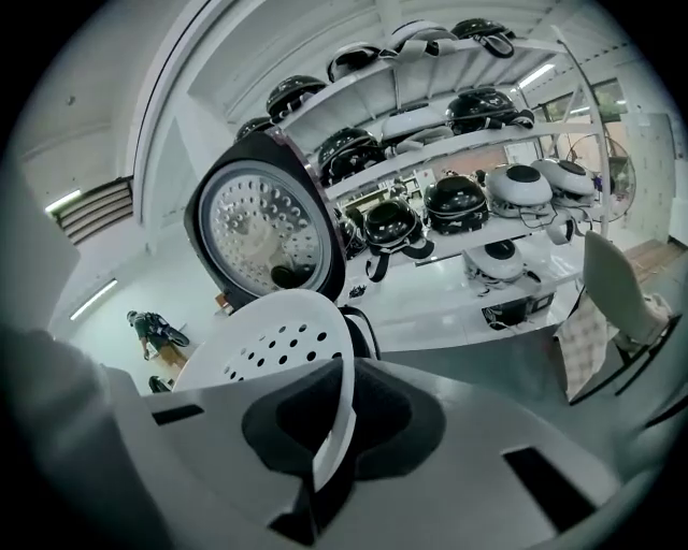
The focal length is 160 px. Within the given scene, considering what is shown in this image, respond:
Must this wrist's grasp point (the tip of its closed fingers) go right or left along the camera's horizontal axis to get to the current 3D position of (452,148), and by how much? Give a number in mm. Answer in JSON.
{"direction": "right", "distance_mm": 410}

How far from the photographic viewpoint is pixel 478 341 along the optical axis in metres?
0.962

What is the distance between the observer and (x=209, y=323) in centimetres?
329.0

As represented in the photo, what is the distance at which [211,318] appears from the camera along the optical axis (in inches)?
132.32

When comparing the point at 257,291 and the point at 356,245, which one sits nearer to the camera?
the point at 257,291

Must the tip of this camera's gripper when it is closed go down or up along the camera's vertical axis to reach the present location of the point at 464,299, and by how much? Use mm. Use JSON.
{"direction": "down", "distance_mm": 64}

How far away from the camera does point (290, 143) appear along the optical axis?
13.9 centimetres

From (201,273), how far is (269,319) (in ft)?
15.926

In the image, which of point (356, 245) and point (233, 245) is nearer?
point (233, 245)

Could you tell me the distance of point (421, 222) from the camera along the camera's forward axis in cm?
89.2

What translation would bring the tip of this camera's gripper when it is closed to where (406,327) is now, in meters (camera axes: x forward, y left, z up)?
(1.319, -0.552, -0.385)

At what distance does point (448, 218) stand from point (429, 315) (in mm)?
576

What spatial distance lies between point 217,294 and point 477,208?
512.5cm

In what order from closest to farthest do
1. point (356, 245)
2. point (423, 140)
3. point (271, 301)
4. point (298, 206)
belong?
point (271, 301)
point (298, 206)
point (423, 140)
point (356, 245)

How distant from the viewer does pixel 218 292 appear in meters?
3.667

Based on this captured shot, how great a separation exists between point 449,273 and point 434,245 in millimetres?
589

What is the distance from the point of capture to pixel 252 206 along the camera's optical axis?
0.645 feet

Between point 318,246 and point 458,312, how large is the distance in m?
0.971

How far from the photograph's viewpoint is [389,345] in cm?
133.3

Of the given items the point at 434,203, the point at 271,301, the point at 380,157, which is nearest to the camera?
the point at 271,301

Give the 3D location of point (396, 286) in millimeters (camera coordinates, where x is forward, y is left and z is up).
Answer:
(1347, -409, -55)

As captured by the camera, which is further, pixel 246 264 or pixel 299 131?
pixel 299 131

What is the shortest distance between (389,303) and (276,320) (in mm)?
1102

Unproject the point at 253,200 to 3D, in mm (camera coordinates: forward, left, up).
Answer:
(190, 129, 109)

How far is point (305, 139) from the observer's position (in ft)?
2.726

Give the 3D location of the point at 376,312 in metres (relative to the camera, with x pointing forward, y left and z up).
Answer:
(1.176, -0.213, -0.238)

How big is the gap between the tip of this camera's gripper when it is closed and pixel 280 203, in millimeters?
191
